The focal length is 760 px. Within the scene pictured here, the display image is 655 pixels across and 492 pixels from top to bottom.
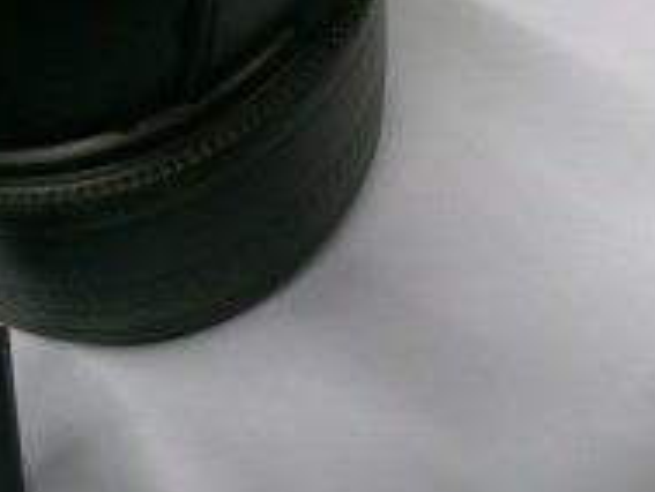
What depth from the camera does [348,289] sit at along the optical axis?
0.402 ft

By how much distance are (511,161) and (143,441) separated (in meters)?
0.08

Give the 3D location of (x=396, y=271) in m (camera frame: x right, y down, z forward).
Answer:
(0.011, 0.004, 0.123)

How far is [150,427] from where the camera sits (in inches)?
4.40

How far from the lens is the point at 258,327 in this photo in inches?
4.71

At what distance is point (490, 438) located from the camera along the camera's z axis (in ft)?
0.35

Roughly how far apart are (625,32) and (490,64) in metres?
0.03

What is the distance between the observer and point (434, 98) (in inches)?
5.44

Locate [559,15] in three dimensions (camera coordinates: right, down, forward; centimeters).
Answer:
(4.3, -4.3, 14.5)

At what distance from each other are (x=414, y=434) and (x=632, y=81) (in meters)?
0.07

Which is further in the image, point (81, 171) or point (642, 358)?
point (642, 358)

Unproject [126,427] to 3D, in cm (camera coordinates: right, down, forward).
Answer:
(-3.0, 2.8, 11.2)

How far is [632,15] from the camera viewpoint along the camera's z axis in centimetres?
14.4

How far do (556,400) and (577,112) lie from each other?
0.05 meters

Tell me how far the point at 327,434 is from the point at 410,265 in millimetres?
31

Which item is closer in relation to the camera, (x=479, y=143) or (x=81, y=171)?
(x=81, y=171)

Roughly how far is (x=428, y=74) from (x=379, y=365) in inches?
2.22

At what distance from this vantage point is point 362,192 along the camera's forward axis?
0.428 ft

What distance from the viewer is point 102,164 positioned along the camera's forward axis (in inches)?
3.23

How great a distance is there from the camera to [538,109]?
135 mm
